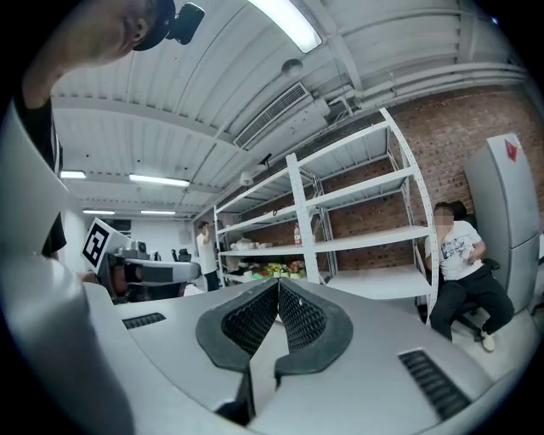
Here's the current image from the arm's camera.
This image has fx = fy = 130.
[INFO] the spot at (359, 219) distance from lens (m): 1.40
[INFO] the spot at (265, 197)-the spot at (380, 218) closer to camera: spot at (380, 218)
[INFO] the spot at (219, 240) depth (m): 2.69
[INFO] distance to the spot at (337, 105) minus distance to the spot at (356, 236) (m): 0.19
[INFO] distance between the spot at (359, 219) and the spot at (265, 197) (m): 1.46
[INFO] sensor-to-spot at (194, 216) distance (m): 6.09
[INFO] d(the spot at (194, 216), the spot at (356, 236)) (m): 7.08
